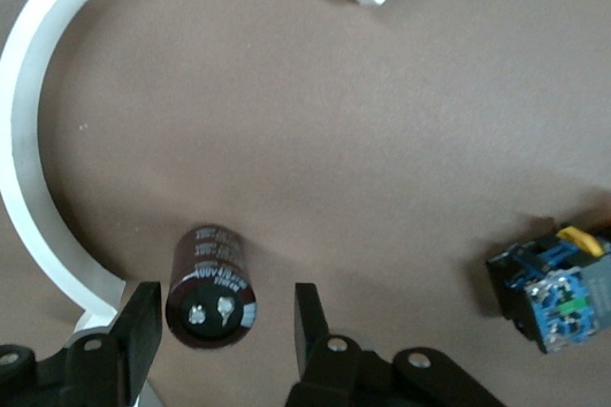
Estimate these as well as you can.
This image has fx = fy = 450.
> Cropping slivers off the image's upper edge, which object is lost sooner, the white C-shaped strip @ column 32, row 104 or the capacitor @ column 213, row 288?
the white C-shaped strip
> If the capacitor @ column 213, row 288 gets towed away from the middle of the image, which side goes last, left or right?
right
